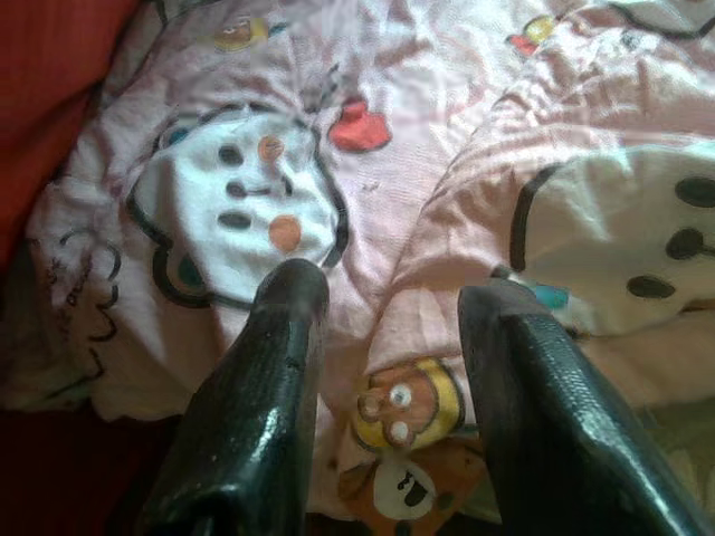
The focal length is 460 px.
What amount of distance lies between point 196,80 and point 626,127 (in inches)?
14.90

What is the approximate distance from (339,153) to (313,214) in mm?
75

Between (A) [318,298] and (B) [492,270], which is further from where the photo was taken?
(B) [492,270]

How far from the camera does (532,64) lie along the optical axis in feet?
1.444

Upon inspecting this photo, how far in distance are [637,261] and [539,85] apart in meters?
0.218

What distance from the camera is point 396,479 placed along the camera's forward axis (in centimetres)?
30.2

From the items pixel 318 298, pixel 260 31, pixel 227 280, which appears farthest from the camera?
pixel 260 31

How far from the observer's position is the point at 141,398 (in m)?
0.356

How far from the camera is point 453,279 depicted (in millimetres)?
290

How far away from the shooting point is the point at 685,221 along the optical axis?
0.787 feet

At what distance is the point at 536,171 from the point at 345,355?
180mm

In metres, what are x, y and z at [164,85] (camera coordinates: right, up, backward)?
(-0.185, 0.175, -0.430)

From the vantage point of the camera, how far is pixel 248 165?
14.49 inches

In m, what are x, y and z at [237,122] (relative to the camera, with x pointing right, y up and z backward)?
(-0.102, 0.123, -0.382)

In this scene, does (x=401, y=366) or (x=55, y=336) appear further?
(x=55, y=336)

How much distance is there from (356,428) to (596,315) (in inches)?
6.07

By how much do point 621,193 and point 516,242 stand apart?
2.55 inches

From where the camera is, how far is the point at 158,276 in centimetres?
33.0

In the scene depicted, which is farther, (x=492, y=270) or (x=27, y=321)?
(x=27, y=321)

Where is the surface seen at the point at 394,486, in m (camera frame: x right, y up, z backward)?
(0.025, -0.147, -0.302)

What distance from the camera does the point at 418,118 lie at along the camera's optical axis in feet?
1.404

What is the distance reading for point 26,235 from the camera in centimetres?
36.9

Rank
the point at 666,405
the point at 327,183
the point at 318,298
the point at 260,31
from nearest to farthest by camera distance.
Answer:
the point at 318,298 → the point at 666,405 → the point at 327,183 → the point at 260,31
